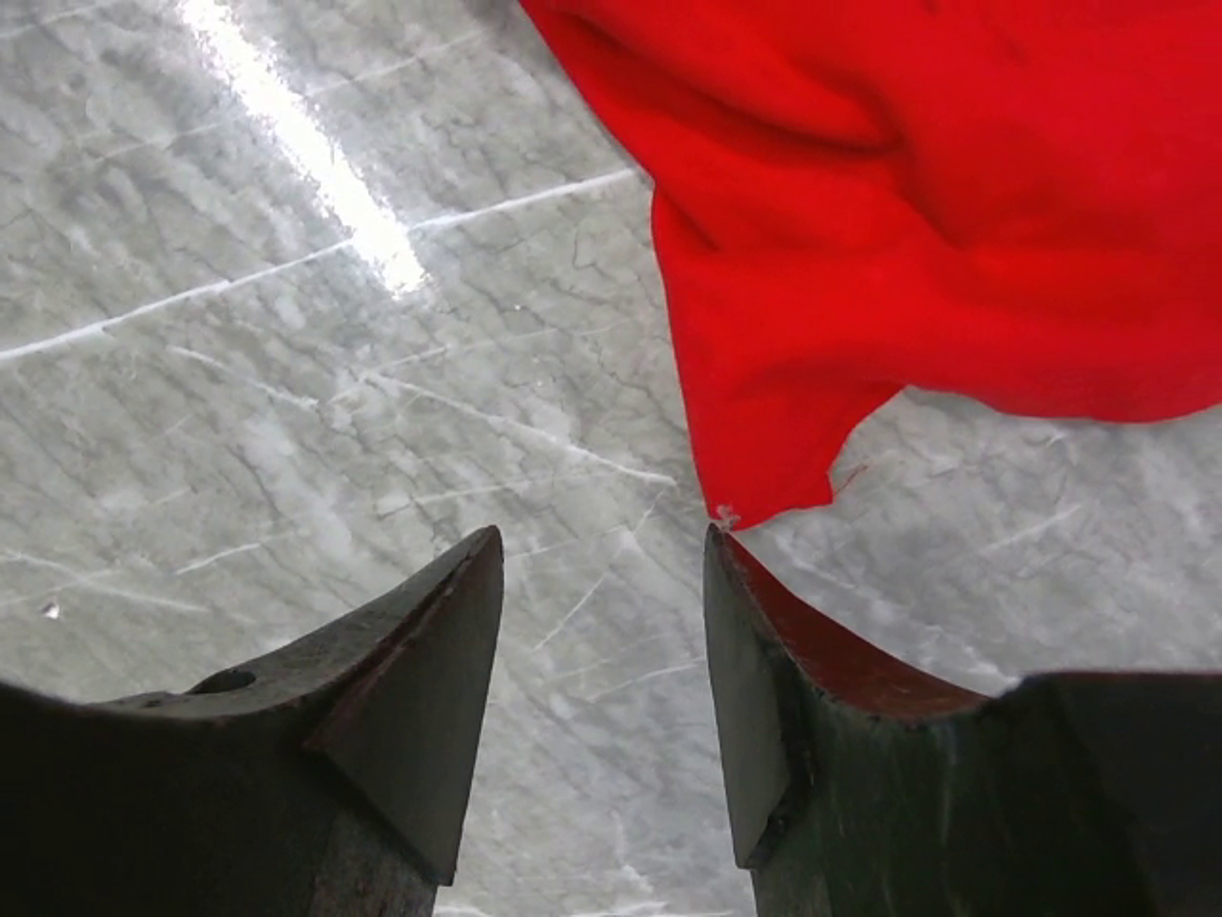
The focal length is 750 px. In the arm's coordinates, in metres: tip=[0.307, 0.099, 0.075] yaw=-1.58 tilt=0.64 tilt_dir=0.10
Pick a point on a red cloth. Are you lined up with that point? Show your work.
Red cloth: at (948, 195)
Going straight down, the gripper lands at: (629, 465)
Offset right in the picture: about 0.074 m
Offset up in the picture: about 0.071 m
Picture right, in the arm's axes = (cos(yaw), sin(yaw)) = (cos(-1.58), sin(-1.58)) = (-0.009, -1.000)
Picture up, in the arm's axes = (-sin(yaw), cos(yaw)) = (1.000, -0.009)
Move = offset right * picture right + offset up * picture up = 0.074 * (-0.009, -1.000) + 0.071 * (1.000, -0.009) = (0.070, -0.075) m
Goal = tip + move = (0.307, 0.099) + (0.070, -0.075) = (0.377, 0.024) m
Distance to move = sqrt(0.070^2 + (-0.075)^2) = 0.103 m
Lined up (within 0.02 m)? 0.103 >= 0.02, so no
